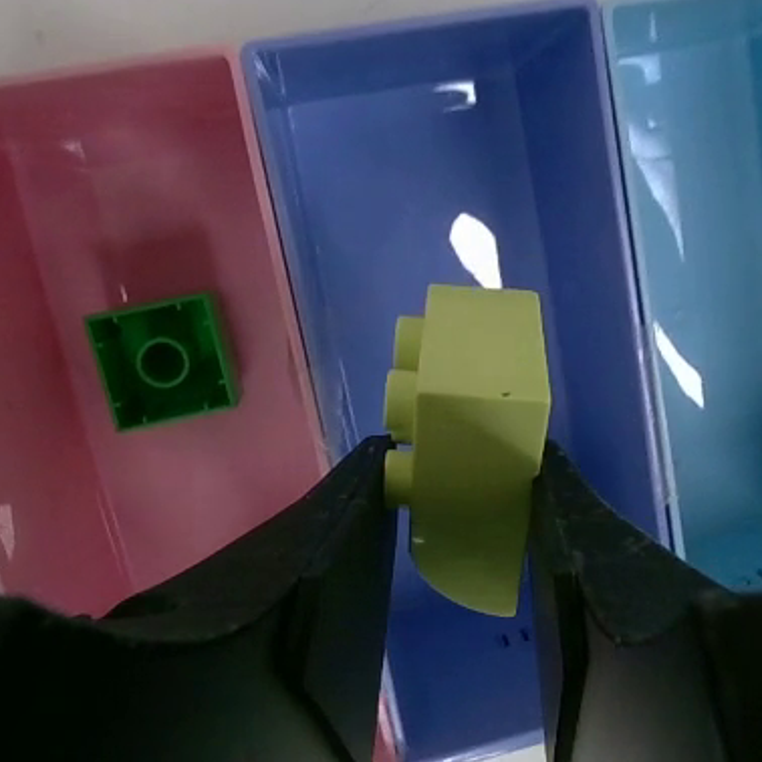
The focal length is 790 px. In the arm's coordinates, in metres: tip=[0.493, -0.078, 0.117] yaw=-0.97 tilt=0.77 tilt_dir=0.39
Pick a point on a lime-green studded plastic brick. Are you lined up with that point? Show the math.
Lime-green studded plastic brick: pixel (468, 388)
Spot straight below the gripper: (459, 456)
Error right in the image ≈ -0.003 m
Error up in the image ≈ 0.018 m
Image right, in the arm's axes = (cos(yaw), sin(yaw)) = (cos(-0.97), sin(-0.97)) = (0.565, -0.825)
Image up, in the arm's axes = (-sin(yaw), cos(yaw)) = (0.825, 0.565)
Move = error right * image right + error up * image up = -0.003 * (0.565, -0.825) + 0.018 * (0.825, 0.565) = (0.013, 0.013) m
Target = tip + move = (0.493, -0.078) + (0.013, 0.013) = (0.506, -0.065) m
Distance to move = sqrt(0.013^2 + 0.013^2) = 0.018 m
Lined up (within 0.02 m)? 0.018 < 0.02, so yes
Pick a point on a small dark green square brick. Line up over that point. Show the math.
Small dark green square brick: pixel (164, 357)
Spot straight below the gripper: (459, 456)
Error right in the image ≈ -0.068 m
Error up in the image ≈ 0.010 m
Image right, in the arm's axes = (cos(yaw), sin(yaw)) = (cos(-0.97), sin(-0.97)) = (0.565, -0.825)
Image up, in the arm's axes = (-sin(yaw), cos(yaw)) = (0.825, 0.565)
Move = error right * image right + error up * image up = -0.068 * (0.565, -0.825) + 0.010 * (0.825, 0.565) = (-0.030, 0.062) m
Target = tip + move = (0.493, -0.078) + (-0.030, 0.062) = (0.463, -0.016) m
Distance to move = sqrt((-0.030)^2 + 0.062^2) = 0.069 m
Lined up before moving (within 0.02 m)? 0.069 >= 0.02, so no
